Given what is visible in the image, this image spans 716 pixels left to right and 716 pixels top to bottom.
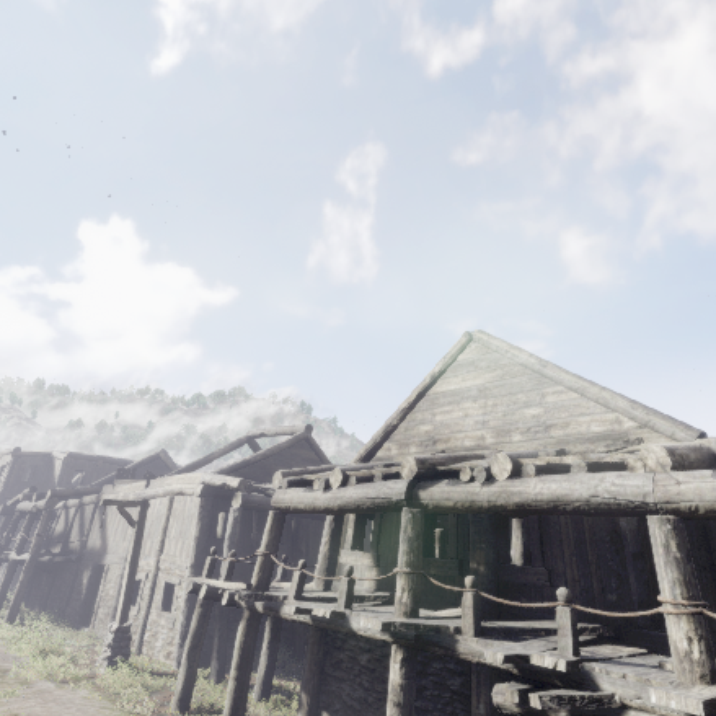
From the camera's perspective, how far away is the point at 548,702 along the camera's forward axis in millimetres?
6776

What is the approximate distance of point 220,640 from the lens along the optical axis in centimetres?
1613

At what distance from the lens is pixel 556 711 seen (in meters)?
7.25

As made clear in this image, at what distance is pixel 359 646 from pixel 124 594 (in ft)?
27.6

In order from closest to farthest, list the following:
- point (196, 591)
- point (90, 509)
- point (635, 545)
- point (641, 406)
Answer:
1. point (641, 406)
2. point (635, 545)
3. point (196, 591)
4. point (90, 509)

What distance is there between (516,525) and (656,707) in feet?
30.7

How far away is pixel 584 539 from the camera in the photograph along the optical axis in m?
10.0

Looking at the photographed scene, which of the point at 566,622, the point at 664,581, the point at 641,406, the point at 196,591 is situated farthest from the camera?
the point at 196,591

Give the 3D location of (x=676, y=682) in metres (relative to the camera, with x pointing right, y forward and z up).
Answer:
(3.51, 6.48, -3.57)

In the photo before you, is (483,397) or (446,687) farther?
(483,397)

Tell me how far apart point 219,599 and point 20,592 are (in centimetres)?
1482

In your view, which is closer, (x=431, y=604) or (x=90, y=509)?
(x=431, y=604)

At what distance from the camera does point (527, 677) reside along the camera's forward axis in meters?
7.68

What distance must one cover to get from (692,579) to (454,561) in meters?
5.24

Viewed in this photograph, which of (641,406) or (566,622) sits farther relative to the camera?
(641,406)

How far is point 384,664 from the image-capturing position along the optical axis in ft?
39.2

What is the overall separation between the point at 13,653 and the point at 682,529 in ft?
62.2

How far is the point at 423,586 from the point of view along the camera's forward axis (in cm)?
1193

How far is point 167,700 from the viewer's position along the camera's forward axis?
46.2 feet

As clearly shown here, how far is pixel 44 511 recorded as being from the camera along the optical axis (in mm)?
23734

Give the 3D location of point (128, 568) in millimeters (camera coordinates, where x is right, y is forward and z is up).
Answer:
(-7332, 16952, -6610)

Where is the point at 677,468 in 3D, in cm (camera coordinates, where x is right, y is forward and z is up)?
(436, 767, -149)

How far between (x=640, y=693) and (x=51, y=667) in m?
16.1
